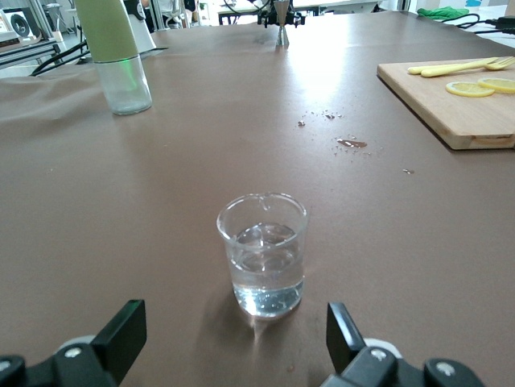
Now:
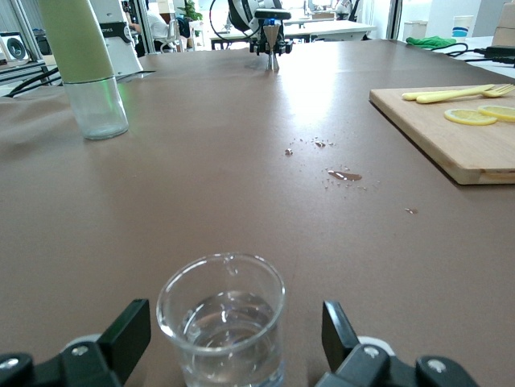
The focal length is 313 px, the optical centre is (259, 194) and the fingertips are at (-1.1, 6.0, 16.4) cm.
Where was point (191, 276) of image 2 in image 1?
[236, 209]
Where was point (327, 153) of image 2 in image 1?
[336, 124]
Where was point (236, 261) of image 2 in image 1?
[268, 199]
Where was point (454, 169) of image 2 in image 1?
[449, 136]
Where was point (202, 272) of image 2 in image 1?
[243, 207]
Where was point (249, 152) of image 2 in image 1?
[266, 124]
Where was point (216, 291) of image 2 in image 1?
[254, 223]
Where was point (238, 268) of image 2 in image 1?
[270, 204]
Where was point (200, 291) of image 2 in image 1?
[243, 221]
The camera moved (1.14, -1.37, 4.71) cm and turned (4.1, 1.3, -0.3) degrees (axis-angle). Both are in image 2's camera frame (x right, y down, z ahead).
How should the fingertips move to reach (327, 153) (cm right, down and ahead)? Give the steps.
Match in image 1: (336, 124)
Lens distortion: small
With the camera's turn undone = (336, 124) rotated by (-4.1, -1.3, 0.3) degrees = (328, 148)
Parallax in y = 148 - 153 = -5 px, too small to triangulate
Depth by eye ≈ 37.4 cm
Right of the camera = (x - centre x) · depth / focal length = (327 - 259) · 37.4 / 313 = 8.1 cm
Down from the camera = (y - centre y) · depth / focal length = (153 - 194) · 37.4 / 313 = -4.9 cm
From the fingertips = (right, down, depth) - fingertips = (8.1, -4.9, 37.4) - (-1.1, 6.0, 16.4) = (9.2, -10.9, 21.0) cm
Between the fingers? no
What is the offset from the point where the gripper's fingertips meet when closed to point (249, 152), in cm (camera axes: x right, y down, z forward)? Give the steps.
Match in image 1: (266, 124)
Lens distortion: small, but there's too little parallax to triangulate reliably
Depth by eye ≈ 38.8 cm
Right of the camera = (x - centre x) · depth / focal length = (249 - 259) · 38.8 / 313 = -1.2 cm
Down from the camera = (y - centre y) · depth / focal length = (152 - 194) · 38.8 / 313 = -5.2 cm
From the fingertips = (right, down, depth) - fingertips = (-1.2, -5.2, 38.8) - (-1.1, 6.0, 16.4) = (-0.1, -11.2, 22.4) cm
Between the fingers? no
